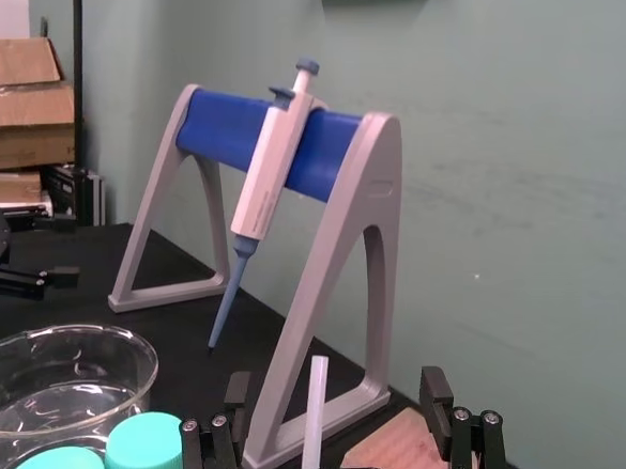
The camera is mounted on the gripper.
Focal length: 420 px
Nearer to camera: the spot at pixel (260, 183), or the spot at pixel (127, 147)? The spot at pixel (260, 183).
what is distance between the spot at pixel (73, 335) and the spot at pixel (127, 147)
(Unit: inches) Approx. 54.6 inches.
So how far away from us is the spot at pixel (447, 277) in this picture, in inches? Approx. 27.0 inches.
